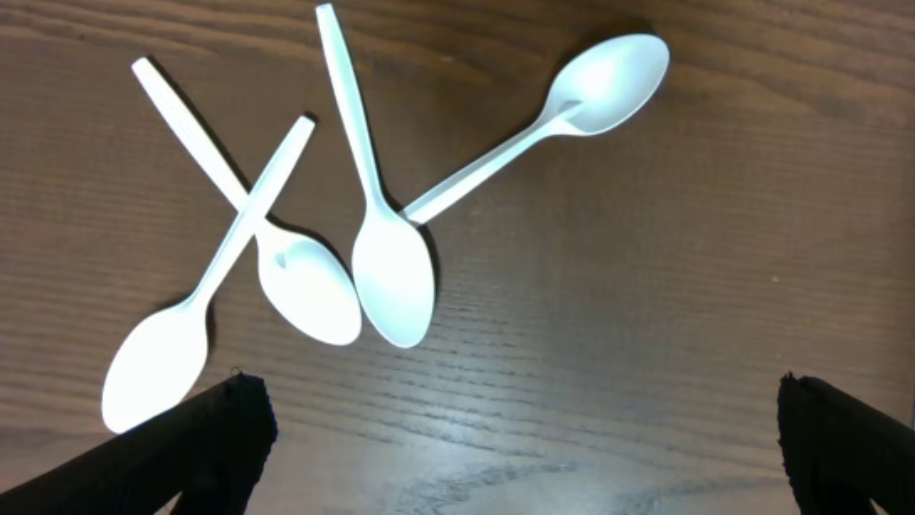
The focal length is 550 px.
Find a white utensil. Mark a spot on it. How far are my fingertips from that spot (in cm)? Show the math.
Where the fingertips would meet: at (514, 406), depth ≈ 9.5 cm
White utensil: at (157, 362), depth ≈ 25.6 cm
Ahead = object depth − fingertip depth = 25.6 − 9.5 = 16.1 cm
Right of the fingertips ≈ -17.1 cm
Down from the fingertips ≈ 3.7 cm
Straight-line distance = √(ahead² + right² + down²) = √(16.1² + (-17.1)² + 3.7²) = 23.8 cm
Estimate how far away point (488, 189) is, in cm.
26.6
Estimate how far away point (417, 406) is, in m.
0.27
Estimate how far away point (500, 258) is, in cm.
26.6
